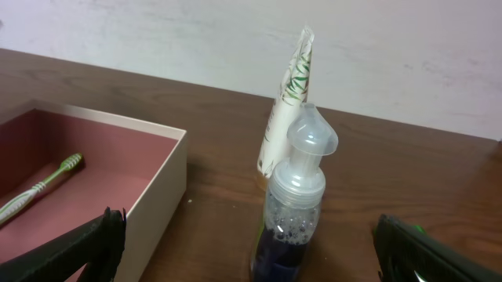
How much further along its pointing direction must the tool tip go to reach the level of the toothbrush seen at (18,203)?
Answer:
Approximately 134 mm
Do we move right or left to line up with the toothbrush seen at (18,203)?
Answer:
Left
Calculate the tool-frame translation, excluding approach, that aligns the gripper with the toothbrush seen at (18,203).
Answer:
Left: 236 mm / down: 95 mm
